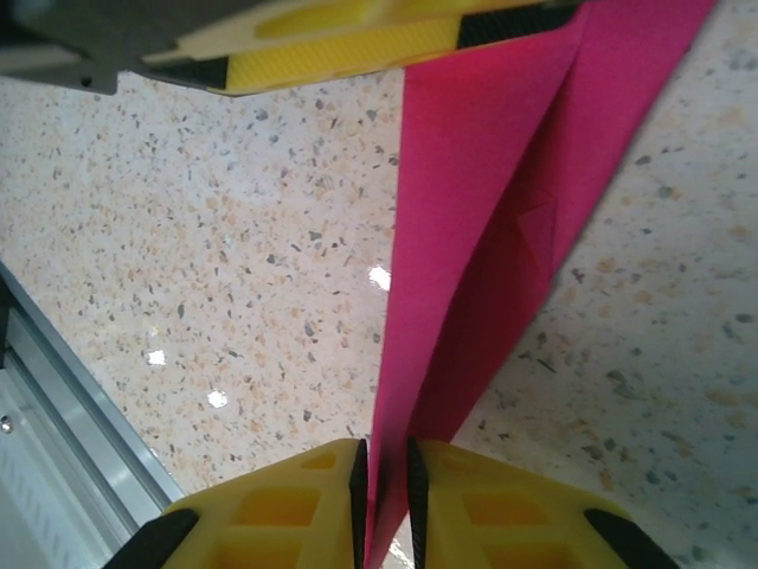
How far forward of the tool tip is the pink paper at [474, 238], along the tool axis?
2.3cm.
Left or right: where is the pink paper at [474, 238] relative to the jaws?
Right.
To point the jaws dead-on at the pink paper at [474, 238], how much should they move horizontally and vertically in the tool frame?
Right by 1.8cm; up by 3.9cm.
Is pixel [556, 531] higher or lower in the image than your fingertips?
Lower.
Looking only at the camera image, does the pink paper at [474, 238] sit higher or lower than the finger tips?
Higher.
